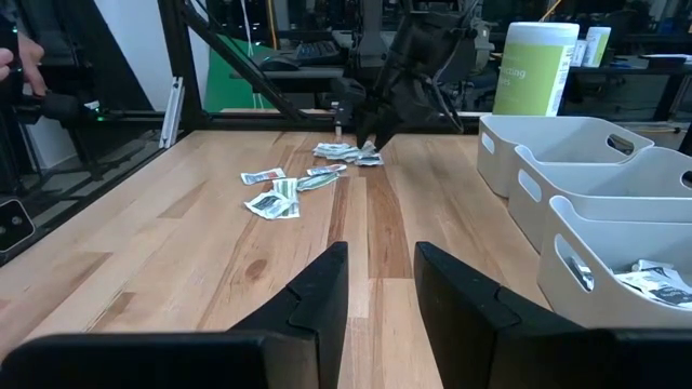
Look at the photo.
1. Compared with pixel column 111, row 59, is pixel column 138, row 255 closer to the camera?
Yes
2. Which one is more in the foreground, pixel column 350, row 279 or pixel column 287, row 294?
Pixel column 287, row 294.
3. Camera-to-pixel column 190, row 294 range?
I'd estimate 12.3 inches.
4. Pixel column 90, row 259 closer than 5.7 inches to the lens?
No
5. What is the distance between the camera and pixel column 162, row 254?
It's about 14.2 inches away.
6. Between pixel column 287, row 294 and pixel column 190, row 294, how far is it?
Close to 11.1 inches.
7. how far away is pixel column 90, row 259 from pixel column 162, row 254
Straight line: 2.8 inches.
